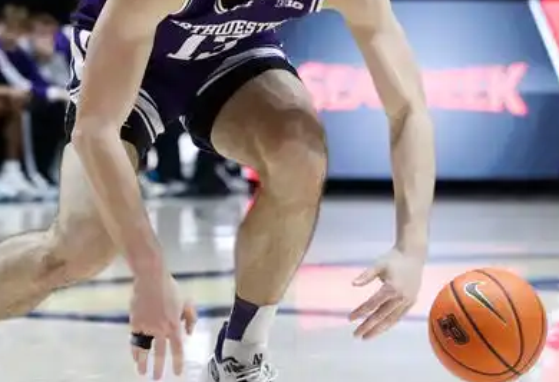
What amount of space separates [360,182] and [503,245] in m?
5.86

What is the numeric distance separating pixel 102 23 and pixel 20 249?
2.95 ft

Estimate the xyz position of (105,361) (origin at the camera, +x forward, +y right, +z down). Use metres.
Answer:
(6.22, -0.57, 0.56)

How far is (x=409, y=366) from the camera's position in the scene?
622cm

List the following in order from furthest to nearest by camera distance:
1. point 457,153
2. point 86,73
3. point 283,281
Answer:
1. point 457,153
2. point 283,281
3. point 86,73

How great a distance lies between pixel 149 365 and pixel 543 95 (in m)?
11.0

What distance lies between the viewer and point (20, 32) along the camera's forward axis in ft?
57.0

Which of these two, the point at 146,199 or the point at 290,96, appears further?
the point at 146,199

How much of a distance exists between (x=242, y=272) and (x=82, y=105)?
99 centimetres

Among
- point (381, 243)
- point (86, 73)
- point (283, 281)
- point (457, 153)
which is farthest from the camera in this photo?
point (457, 153)

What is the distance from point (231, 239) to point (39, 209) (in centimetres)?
398

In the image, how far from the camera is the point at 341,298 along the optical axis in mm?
8424

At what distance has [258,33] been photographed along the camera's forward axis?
5161mm

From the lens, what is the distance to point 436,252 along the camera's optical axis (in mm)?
10654

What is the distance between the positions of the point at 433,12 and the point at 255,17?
12360 millimetres

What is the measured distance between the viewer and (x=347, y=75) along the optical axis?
1679 cm

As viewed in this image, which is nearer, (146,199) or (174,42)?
(174,42)

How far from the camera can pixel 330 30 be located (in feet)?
55.2

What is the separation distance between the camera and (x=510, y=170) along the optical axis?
667 inches

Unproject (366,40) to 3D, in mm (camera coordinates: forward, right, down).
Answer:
(4890, 224, -388)

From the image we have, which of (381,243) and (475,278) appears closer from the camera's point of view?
(475,278)

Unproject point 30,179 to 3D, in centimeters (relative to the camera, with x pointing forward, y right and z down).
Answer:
(1776, -234, -11)

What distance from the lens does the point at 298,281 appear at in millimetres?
9207
